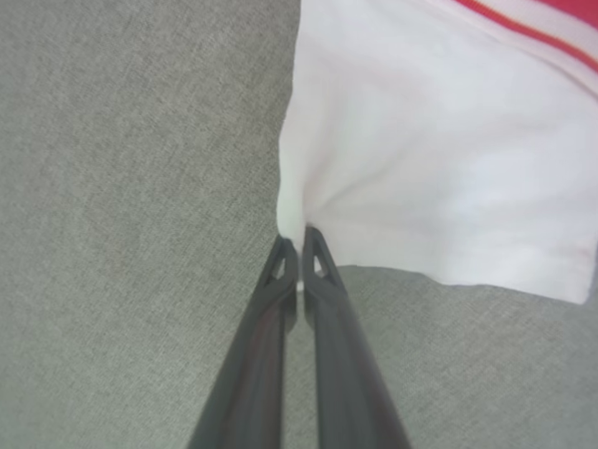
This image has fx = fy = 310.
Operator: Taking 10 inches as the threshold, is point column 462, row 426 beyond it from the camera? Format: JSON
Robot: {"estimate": false}
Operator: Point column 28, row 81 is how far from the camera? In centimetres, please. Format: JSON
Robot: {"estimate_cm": 14.4}
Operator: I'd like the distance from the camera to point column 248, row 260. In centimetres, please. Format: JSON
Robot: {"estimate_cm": 13.6}
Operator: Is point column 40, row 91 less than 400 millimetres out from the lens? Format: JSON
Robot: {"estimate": true}
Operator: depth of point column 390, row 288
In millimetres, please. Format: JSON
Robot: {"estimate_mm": 127}
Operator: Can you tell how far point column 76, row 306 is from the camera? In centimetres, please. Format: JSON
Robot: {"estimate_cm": 16.6}
